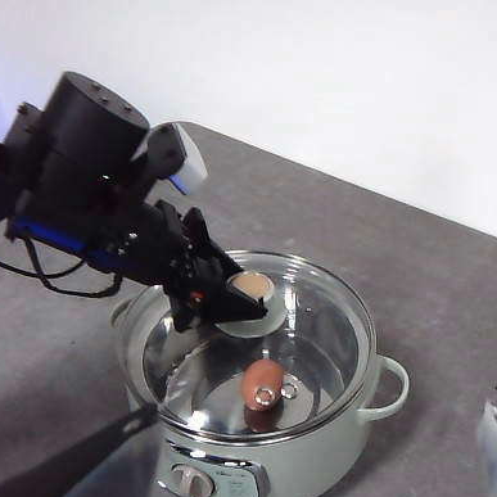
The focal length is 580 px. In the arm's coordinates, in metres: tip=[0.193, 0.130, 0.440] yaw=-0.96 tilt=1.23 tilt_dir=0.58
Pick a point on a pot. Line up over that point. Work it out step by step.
Pot: at (288, 475)
Going straight down, the gripper lands: below the picture
Offset right in the picture ~ -0.001 m
Offset up in the picture ~ 0.201 m
Picture right, in the arm's axes = (cos(yaw), sin(yaw)) = (cos(-0.96), sin(-0.96)) = (0.574, -0.819)
Picture up, in the arm's axes = (-sin(yaw), cos(yaw)) = (0.819, 0.574)
Move = offset right * picture right + offset up * picture up = -0.001 * (0.574, -0.819) + 0.201 * (0.819, 0.574) = (0.164, 0.116) m
New position = tip + move = (0.193, 0.130) + (0.164, 0.116) = (0.357, 0.246) m
Distance to move = sqrt(0.164**2 + 0.116**2) = 0.201 m
Already lined up (within 0.02 m)? 0.201 >= 0.02, so no
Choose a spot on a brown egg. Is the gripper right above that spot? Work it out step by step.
Brown egg: at (263, 382)
Going straight down, the gripper lands: below the picture
Offset right in the picture ~ -0.030 m
Offset up in the picture ~ 0.296 m
Picture right, in the arm's axes = (cos(yaw), sin(yaw)) = (cos(-0.96), sin(-0.96)) = (0.574, -0.819)
Picture up, in the arm's axes = (-sin(yaw), cos(yaw)) = (0.819, 0.574)
Move = offset right * picture right + offset up * picture up = -0.030 * (0.574, -0.819) + 0.296 * (0.819, 0.574) = (0.225, 0.194) m
New position = tip + move = (0.193, 0.130) + (0.225, 0.194) = (0.418, 0.324) m
Distance to move = sqrt(0.225**2 + 0.194**2) = 0.297 m
Lined up (within 0.02 m)? 0.297 >= 0.02, so no
